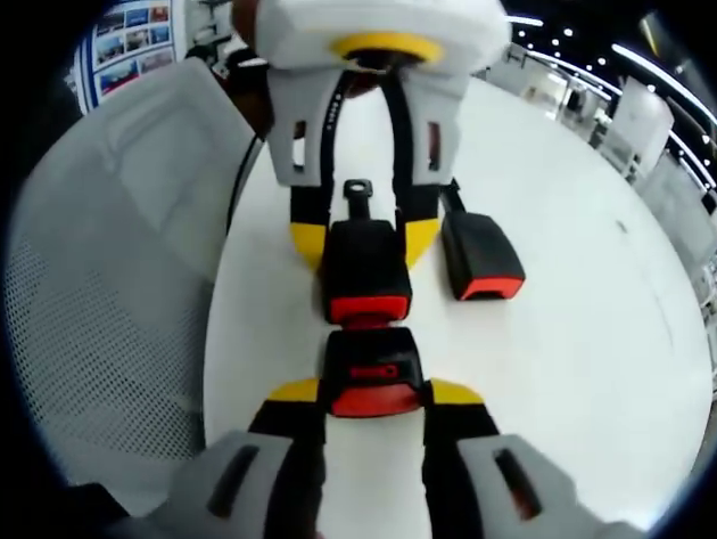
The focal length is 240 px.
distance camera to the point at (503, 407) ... 4.5 in.
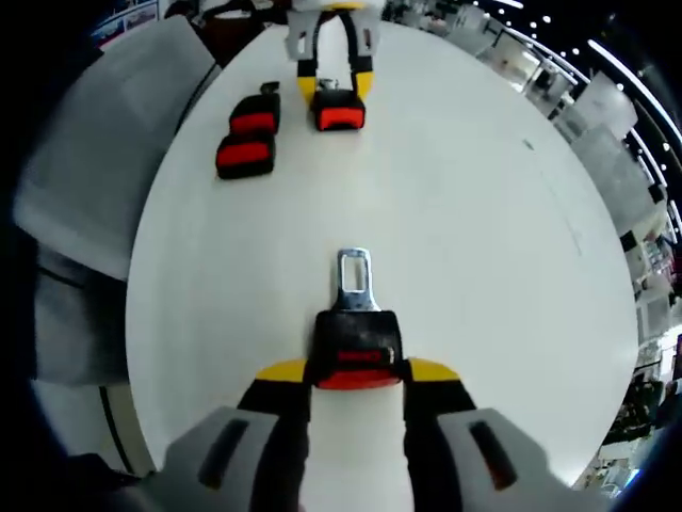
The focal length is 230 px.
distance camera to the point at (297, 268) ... 6.0 in.
